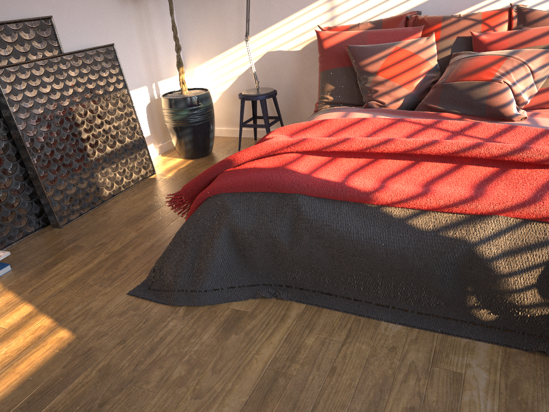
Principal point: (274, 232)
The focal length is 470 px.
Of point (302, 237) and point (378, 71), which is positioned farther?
point (378, 71)

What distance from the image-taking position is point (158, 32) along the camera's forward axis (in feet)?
13.7

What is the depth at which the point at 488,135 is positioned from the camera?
2.14 meters

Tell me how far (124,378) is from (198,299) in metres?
0.50

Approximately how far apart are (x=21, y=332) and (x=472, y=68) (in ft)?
8.97

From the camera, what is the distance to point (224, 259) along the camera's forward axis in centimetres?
218

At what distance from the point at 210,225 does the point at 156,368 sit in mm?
693

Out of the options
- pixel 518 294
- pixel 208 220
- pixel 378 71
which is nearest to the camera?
pixel 518 294

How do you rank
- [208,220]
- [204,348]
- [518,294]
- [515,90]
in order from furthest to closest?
[515,90], [208,220], [204,348], [518,294]

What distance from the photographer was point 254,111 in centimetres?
432

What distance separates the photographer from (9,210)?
2.93m

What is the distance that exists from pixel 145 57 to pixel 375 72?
6.85ft

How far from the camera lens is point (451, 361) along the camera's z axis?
1741 mm

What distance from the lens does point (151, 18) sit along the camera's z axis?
4085 millimetres

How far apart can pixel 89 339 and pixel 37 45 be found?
6.74 feet

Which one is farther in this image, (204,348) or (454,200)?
(204,348)

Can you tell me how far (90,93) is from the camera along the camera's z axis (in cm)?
333

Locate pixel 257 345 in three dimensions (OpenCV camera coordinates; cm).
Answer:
(-7, 46, 192)

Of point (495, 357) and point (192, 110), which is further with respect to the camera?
point (192, 110)

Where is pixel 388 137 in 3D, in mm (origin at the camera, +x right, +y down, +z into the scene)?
(549, -456, 2276)

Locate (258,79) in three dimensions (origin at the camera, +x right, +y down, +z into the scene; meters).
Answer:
(-0.14, -1.39, 4.32)

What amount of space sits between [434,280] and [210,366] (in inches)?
36.6

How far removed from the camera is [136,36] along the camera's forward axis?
3.95m
